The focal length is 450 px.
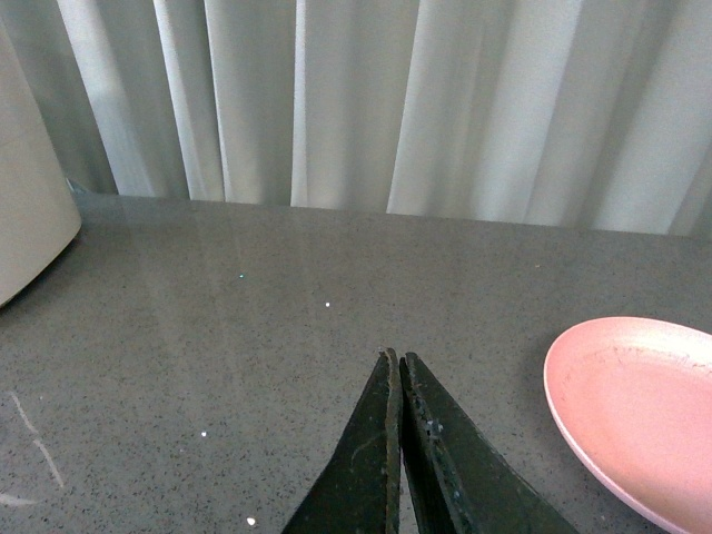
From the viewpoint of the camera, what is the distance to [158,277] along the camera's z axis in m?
0.55

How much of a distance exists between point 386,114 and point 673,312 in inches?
17.19

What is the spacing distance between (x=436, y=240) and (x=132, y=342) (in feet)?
1.33

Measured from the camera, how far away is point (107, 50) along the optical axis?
604 mm

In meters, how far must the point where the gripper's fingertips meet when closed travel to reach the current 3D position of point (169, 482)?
0.29

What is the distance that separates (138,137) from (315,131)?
285 millimetres

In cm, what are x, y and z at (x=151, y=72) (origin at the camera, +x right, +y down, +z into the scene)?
(-30.0, -29.6, 65.0)

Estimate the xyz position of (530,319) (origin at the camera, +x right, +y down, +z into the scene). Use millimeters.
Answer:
(189, 50, 480)

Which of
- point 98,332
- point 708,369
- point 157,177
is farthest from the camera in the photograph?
point 157,177

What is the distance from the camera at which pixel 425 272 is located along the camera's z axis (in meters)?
0.56

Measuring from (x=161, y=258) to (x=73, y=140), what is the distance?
1.070 ft

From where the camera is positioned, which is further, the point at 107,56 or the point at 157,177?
the point at 157,177

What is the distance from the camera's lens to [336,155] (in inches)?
25.95

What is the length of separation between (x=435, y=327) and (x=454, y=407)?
39.6cm

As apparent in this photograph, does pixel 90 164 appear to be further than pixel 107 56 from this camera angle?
Yes

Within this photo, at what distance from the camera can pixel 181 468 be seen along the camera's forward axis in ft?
1.08

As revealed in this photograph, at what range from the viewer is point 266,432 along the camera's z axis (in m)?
0.36

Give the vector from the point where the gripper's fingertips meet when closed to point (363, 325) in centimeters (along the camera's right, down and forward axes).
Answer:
(-0.1, 3.4, 37.1)

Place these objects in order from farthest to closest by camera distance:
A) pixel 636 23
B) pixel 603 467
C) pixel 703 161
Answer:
pixel 703 161
pixel 636 23
pixel 603 467

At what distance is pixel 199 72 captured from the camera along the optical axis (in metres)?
0.61

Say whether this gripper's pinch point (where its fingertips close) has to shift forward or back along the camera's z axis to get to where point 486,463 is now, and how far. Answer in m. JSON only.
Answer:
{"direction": "back", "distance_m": 0.036}

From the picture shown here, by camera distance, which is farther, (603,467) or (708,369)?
(708,369)

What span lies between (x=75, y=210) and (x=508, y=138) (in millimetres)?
608

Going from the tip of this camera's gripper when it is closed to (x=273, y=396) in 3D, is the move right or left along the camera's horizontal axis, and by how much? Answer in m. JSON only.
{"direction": "left", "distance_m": 0.081}

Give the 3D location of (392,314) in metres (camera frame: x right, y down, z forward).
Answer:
(0.040, 0.045, 0.490)

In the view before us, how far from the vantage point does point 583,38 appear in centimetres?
52.7

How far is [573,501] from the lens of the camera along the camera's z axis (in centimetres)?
30.7
